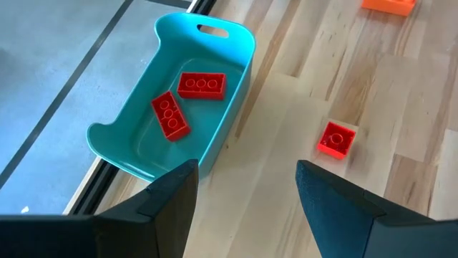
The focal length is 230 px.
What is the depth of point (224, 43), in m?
0.309
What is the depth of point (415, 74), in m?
0.293
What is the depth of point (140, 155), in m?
0.316
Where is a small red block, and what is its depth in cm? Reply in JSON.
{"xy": [175, 128], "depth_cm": 30.3}
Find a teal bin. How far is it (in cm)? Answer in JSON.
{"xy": [129, 142], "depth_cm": 31.3}
